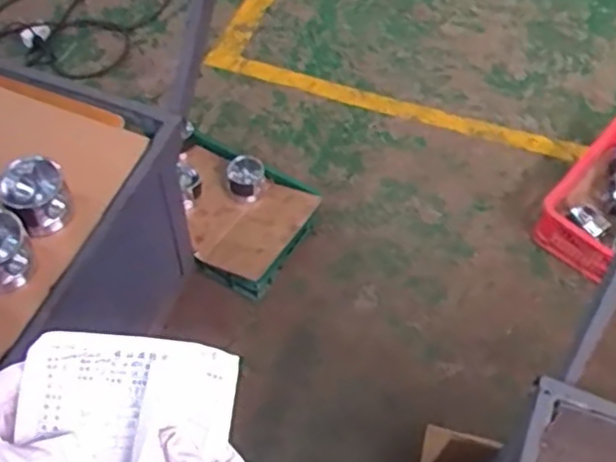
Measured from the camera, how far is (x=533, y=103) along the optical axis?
2.058m

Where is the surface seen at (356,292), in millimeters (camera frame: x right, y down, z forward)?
(116, 148, 1644)

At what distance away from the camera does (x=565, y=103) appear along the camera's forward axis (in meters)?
2.065

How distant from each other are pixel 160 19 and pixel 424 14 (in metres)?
0.870

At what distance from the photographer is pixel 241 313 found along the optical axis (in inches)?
63.78

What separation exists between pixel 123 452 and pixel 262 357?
1125 mm

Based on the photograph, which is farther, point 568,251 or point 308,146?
point 308,146

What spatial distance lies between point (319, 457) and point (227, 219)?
605 mm

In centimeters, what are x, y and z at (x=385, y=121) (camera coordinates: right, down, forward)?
(22.6, -32.1, 201.3)

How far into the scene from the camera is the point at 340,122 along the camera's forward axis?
2.014m

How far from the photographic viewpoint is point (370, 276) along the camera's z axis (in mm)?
1731

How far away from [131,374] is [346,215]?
4.414 feet

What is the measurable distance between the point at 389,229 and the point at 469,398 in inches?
18.91

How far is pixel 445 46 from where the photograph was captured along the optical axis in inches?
86.21

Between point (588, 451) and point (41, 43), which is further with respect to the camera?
point (41, 43)

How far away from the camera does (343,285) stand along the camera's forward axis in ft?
5.445

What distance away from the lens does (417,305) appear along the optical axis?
1699 mm

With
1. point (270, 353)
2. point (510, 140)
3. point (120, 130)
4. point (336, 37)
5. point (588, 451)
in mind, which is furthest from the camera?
point (336, 37)

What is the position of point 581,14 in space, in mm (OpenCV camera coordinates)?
(861, -682, 2190)

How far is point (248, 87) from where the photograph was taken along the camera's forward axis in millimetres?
2058

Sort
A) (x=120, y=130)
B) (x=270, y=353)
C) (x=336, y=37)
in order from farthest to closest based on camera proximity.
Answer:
(x=336, y=37) → (x=270, y=353) → (x=120, y=130)

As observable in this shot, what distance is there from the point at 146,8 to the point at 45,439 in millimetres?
1956

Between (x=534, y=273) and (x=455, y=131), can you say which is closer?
(x=534, y=273)
